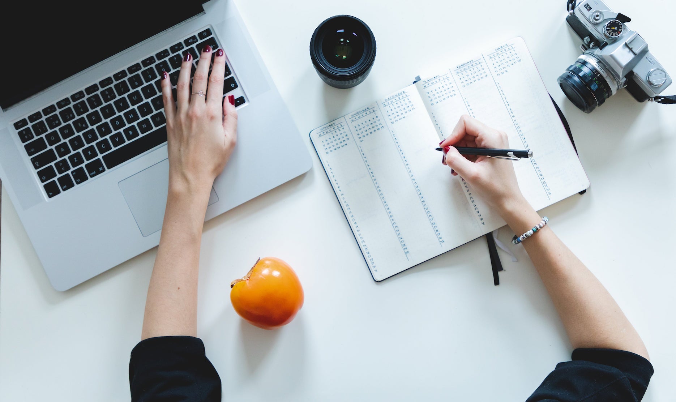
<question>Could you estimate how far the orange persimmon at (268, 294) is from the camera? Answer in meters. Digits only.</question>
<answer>0.603</answer>
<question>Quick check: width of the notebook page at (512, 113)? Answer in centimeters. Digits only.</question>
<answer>15.8</answer>
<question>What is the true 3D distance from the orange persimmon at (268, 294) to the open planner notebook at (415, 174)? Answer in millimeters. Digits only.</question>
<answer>237</answer>
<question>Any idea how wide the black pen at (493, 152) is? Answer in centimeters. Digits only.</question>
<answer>1.0</answer>
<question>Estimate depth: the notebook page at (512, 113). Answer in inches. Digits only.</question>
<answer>26.6</answer>
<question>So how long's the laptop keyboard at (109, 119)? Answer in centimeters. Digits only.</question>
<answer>26.9</answer>
